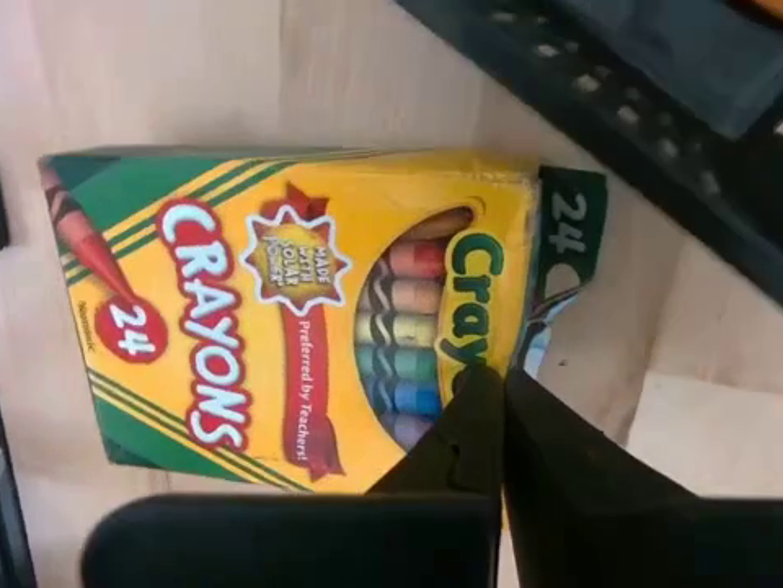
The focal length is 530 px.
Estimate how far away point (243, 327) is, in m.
0.106
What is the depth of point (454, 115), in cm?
10.9
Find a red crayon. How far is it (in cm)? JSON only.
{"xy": [80, 237], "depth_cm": 10.6}
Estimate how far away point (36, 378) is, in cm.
16.1
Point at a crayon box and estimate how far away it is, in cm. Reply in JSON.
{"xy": [299, 280], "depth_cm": 10.0}
